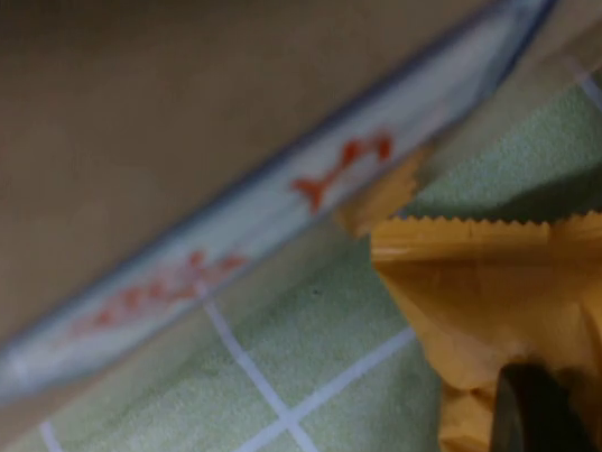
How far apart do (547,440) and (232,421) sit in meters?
0.097

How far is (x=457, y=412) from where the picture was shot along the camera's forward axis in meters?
0.127

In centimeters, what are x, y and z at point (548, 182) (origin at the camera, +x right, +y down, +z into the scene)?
(5.7, -1.0, 15.5)

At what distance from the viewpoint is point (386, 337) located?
160 mm

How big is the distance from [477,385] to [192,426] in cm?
7.5

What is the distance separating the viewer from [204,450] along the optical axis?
165mm

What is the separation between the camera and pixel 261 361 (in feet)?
0.535

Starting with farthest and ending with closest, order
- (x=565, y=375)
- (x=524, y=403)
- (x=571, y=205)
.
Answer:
(x=571, y=205) > (x=565, y=375) > (x=524, y=403)

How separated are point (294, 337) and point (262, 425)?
23 mm

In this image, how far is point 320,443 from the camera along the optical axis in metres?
0.163

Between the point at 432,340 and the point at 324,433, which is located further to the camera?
the point at 324,433

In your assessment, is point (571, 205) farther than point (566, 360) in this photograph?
Yes

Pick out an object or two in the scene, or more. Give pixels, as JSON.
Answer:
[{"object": "packet", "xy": [519, 292]}]

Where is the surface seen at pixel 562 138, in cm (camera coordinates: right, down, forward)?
(5.9, -2.0, 15.4)

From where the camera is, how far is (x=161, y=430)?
0.546 ft

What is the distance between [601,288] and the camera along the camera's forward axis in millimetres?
119

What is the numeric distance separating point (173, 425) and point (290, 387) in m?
0.031

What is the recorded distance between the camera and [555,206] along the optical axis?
15.5 centimetres
